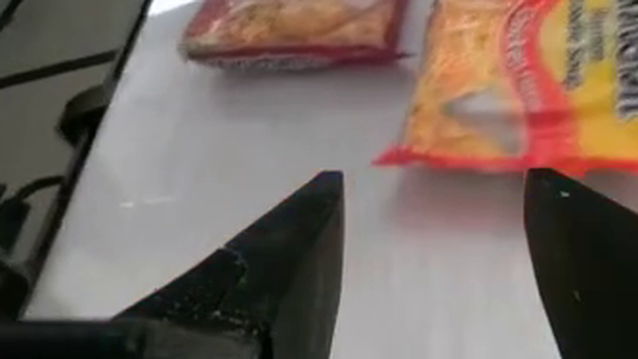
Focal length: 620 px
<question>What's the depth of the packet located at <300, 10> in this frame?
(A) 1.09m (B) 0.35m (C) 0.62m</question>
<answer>(B) 0.35m</answer>
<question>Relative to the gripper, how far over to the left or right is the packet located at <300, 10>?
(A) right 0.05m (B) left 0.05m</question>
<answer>(B) left 0.05m</answer>
